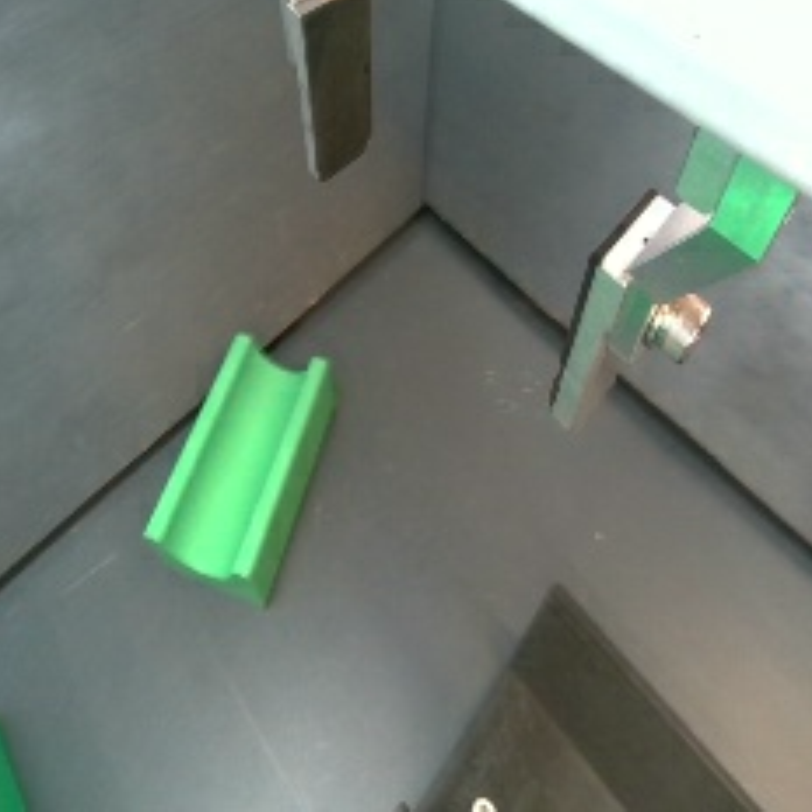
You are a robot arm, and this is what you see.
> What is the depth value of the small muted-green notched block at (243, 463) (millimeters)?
304 millimeters
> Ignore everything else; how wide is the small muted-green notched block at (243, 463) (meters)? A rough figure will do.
0.06 meters
